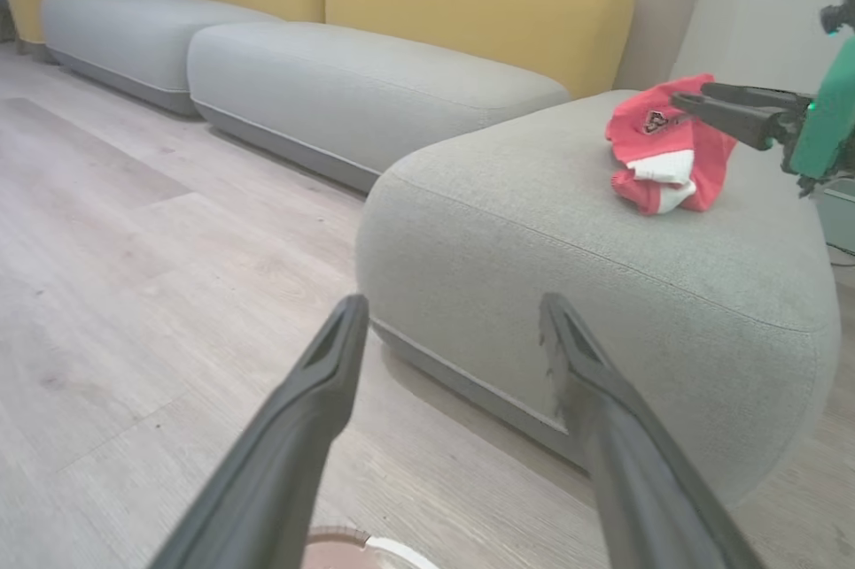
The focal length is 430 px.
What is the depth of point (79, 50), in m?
1.803
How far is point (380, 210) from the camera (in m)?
0.595
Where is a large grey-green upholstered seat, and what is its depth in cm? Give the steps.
Pixel: (568, 242)
Edge pixels: (380, 177), (833, 380)
Size in the image = √((833 - 380)² + (380 - 177)²) = 496 px
Actual size ≈ 55.2 cm
Distance = focal length · actual size / size in the image = 430 · 55.2 / 496 = 47.9 cm
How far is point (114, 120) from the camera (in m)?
1.548
